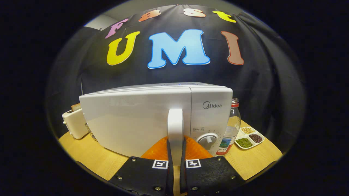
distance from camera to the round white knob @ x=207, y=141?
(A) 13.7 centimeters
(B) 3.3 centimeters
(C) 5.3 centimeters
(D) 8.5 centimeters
(A)
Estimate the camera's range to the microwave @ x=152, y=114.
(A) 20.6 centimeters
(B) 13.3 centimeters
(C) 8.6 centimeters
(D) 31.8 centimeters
(B)
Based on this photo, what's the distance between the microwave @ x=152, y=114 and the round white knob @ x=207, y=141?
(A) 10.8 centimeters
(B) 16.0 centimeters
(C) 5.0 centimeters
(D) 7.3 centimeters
(A)
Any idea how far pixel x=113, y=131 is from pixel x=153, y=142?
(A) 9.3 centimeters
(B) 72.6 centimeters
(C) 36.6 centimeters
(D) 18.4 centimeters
(A)
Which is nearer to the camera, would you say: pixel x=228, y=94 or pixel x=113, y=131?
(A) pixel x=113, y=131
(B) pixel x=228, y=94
(B)
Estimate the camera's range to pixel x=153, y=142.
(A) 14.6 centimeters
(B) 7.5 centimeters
(A)
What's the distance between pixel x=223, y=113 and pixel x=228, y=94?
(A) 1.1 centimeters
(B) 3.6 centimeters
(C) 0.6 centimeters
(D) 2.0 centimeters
(B)
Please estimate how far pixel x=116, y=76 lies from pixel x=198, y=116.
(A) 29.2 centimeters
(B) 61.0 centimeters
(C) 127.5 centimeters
(B)
